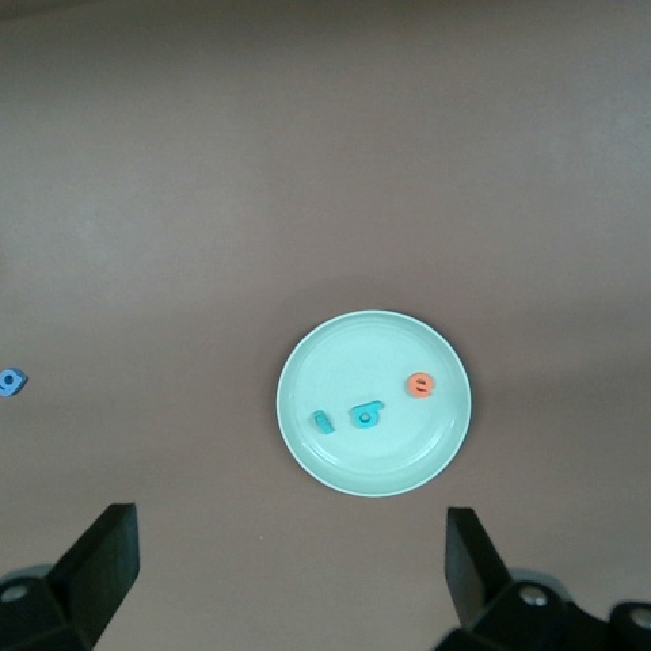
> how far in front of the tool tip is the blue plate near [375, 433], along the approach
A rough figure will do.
roughly 388 mm
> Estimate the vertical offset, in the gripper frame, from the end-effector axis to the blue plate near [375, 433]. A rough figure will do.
down: 99 mm
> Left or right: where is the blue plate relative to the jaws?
right
